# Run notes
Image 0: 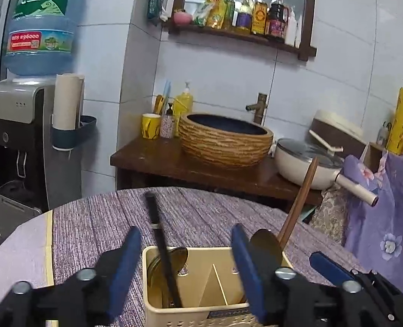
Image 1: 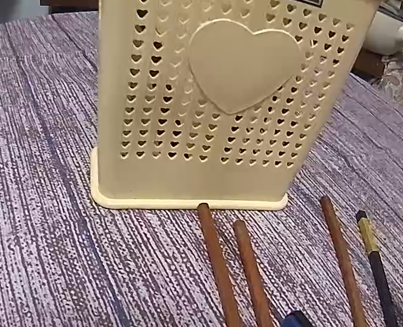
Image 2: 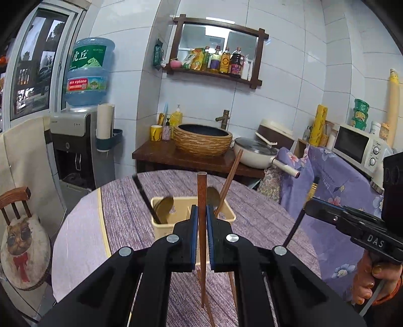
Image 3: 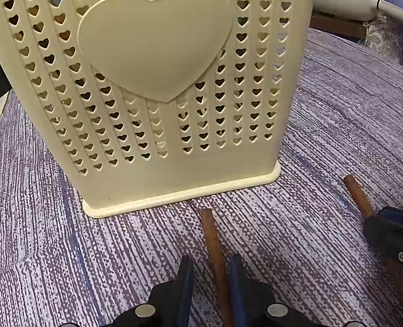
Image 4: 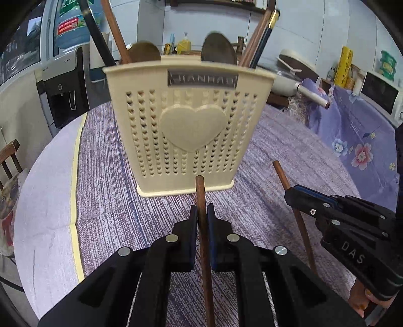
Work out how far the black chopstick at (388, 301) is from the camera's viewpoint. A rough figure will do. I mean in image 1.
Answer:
0.20 metres
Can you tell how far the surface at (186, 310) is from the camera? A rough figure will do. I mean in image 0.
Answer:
0.14 metres
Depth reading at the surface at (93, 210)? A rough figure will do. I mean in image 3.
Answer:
0.15 metres
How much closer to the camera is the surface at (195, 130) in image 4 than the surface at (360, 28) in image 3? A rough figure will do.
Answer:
0.41 metres
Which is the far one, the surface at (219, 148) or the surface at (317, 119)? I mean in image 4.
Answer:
the surface at (317, 119)
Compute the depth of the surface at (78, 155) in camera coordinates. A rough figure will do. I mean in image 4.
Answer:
0.22 metres
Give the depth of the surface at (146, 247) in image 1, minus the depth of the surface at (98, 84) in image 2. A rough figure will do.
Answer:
-0.38 metres
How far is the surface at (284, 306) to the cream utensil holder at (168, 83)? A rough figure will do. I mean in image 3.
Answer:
0.09 metres
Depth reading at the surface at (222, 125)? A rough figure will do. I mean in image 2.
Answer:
1.13 metres
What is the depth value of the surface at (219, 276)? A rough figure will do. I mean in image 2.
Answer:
0.28 metres
